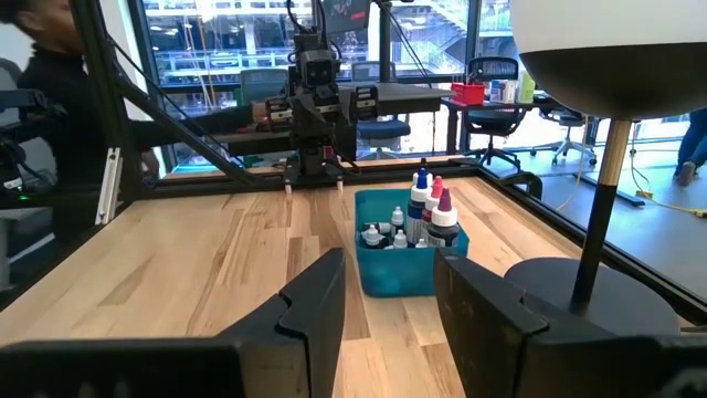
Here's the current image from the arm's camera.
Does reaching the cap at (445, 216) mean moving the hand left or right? Right.
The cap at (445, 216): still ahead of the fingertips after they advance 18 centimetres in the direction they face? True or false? True.
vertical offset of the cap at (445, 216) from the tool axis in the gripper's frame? 9.5 centimetres down.
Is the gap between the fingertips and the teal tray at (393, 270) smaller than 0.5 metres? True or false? True.
